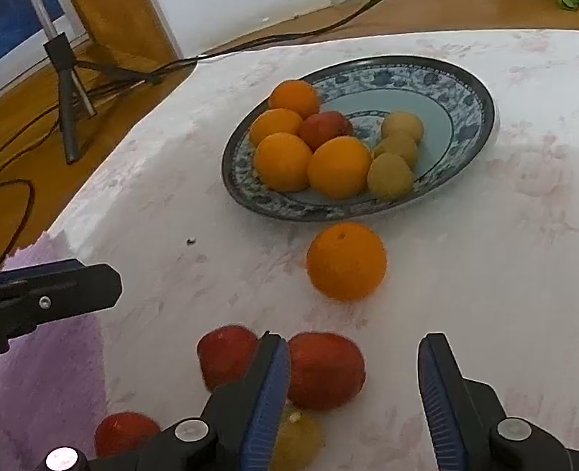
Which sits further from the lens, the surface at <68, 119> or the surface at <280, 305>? the surface at <68, 119>
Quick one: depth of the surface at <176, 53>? around 55.9 centimeters
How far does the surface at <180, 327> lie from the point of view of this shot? around 23.0 centimeters
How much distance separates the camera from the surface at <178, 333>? around 22.8 centimeters
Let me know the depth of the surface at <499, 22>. around 36.1 centimeters
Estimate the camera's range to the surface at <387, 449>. around 15.1 centimeters
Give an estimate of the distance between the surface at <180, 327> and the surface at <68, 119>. around 36.2 centimeters
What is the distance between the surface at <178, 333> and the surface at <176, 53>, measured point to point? around 45.6 centimeters
